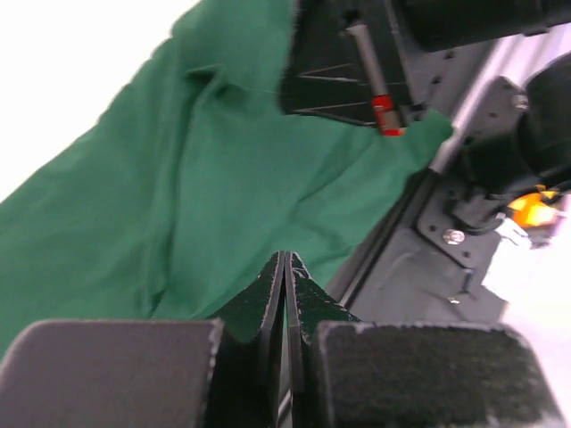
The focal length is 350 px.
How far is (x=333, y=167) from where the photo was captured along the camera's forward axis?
29.0cm

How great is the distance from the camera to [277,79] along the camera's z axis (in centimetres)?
28.0

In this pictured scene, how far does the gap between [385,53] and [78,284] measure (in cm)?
22.8

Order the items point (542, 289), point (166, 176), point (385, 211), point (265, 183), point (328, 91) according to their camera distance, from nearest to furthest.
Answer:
point (328, 91) → point (166, 176) → point (265, 183) → point (385, 211) → point (542, 289)

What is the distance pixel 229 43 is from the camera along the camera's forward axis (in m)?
0.267

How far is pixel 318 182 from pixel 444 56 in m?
0.149

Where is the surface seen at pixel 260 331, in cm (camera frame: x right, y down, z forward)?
(-0.5, 2.2, 6.8)

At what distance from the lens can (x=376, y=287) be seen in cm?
29.4

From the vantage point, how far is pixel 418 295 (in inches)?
11.82

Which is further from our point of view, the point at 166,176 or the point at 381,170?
the point at 381,170

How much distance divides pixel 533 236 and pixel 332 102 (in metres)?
0.281

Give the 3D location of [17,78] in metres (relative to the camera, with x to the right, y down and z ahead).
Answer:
(-0.193, -0.101, 0.247)

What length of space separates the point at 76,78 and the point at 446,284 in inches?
13.49

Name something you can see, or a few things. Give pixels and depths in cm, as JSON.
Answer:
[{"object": "shirt", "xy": [178, 205], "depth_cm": 23.7}]

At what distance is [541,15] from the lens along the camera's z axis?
0.351 feet

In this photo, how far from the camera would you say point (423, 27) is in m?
0.124

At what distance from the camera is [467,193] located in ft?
1.061
